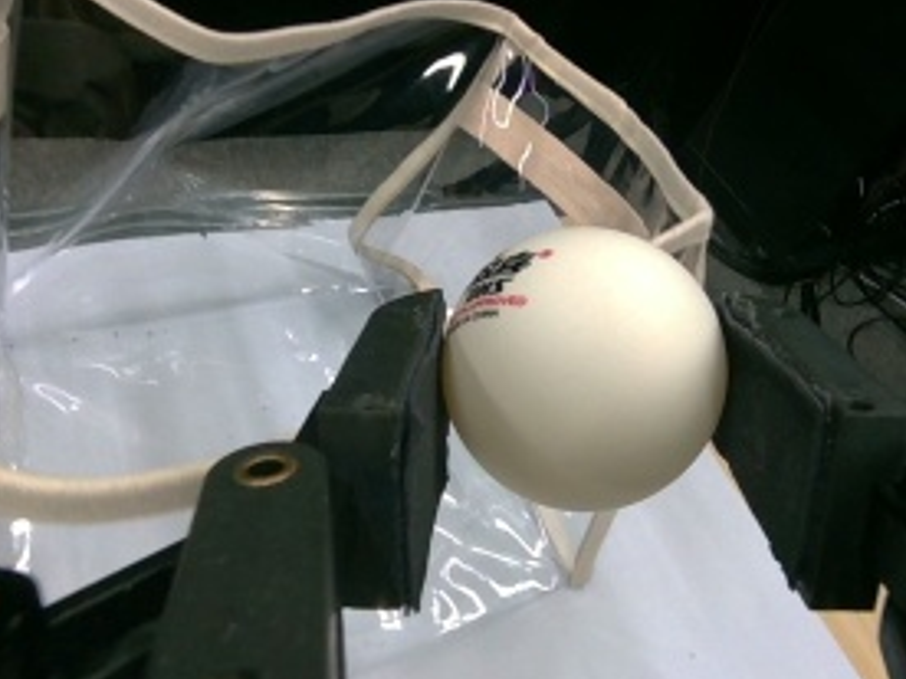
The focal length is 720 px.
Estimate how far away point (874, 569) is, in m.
0.07
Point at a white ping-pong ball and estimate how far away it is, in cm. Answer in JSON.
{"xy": [585, 362], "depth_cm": 8.6}
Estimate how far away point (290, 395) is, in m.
0.37
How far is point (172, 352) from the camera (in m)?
0.37
